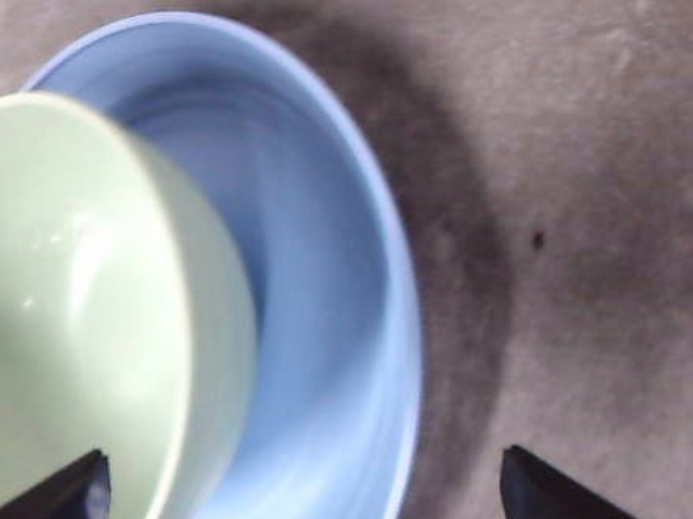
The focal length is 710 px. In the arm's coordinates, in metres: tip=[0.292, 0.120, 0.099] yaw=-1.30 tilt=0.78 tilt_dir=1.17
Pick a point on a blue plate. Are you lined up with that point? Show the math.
Blue plate: pixel (379, 396)
Spot straight below the gripper: (477, 439)
Error right in the picture ≈ -0.022 m
Error up in the picture ≈ 0.010 m
Picture right, in the arm's axes = (cos(yaw), sin(yaw)) = (cos(-1.30), sin(-1.30)) = (0.267, -0.964)
Picture up, in the arm's axes = (-sin(yaw), cos(yaw)) = (0.964, 0.267)
Move = error right × picture right + error up × picture up = -0.022 × (0.267, -0.964) + 0.010 × (0.964, 0.267) = (0.004, 0.024) m
Target = tip + move = (0.292, 0.120) + (0.004, 0.024) = (0.296, 0.144) m
Length of the move = √(0.004² + 0.024²) = 0.024 m
Lined up (within 0.02 m)? 0.024 ≥ 0.02, so no
